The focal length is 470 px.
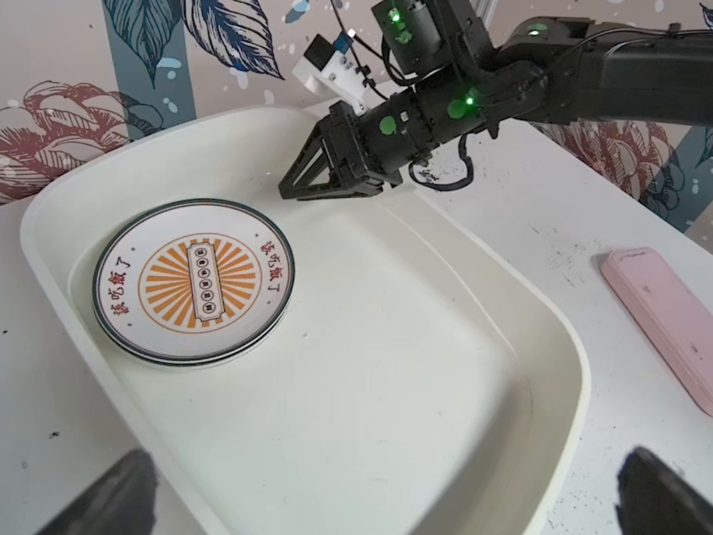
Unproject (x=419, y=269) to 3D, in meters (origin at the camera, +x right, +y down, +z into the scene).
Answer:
(0.073, 0.000, 0.544)

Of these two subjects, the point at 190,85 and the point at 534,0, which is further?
the point at 534,0

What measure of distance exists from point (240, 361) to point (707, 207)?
28.90 inches

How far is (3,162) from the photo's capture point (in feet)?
1.678

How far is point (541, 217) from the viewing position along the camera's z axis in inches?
26.32

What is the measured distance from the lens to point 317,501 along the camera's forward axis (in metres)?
0.404

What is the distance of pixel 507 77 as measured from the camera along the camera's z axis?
1.064 feet

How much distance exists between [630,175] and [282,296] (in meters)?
0.656

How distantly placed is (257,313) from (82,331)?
150mm

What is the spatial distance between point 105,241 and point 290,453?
0.272 m

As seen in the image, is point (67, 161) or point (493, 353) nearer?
point (493, 353)

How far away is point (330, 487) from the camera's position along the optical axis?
16.16 inches

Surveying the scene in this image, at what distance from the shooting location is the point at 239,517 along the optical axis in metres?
0.388

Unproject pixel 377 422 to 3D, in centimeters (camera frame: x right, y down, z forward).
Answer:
(2.0, 12.8, 44.9)

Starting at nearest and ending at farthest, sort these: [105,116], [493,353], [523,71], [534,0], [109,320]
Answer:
1. [523,71]
2. [109,320]
3. [493,353]
4. [105,116]
5. [534,0]

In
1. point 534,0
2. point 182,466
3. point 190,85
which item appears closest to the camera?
point 182,466

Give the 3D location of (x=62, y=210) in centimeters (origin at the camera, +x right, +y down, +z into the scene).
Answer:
(-26.5, -5.1, 44.2)

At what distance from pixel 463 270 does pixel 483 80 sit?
0.215 m

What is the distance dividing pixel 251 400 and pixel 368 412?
0.342 feet

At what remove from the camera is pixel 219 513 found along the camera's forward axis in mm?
388

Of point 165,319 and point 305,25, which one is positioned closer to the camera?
point 165,319

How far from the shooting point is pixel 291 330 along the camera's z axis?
49.0cm

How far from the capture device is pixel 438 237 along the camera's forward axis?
1.684 feet
